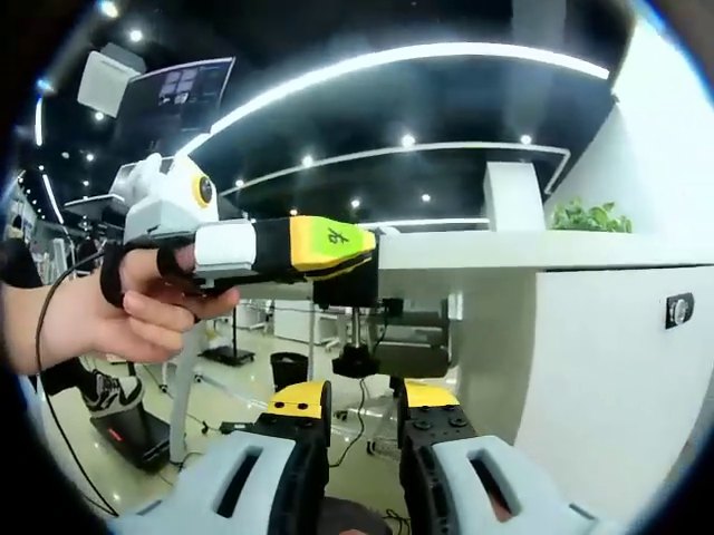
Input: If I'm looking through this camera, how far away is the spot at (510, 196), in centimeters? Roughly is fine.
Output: Looks like 272 centimeters.
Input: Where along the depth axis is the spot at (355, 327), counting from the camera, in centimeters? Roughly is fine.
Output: It's about 18 centimeters away.
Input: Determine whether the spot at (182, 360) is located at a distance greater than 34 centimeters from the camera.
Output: Yes
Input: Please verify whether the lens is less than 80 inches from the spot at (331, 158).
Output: No
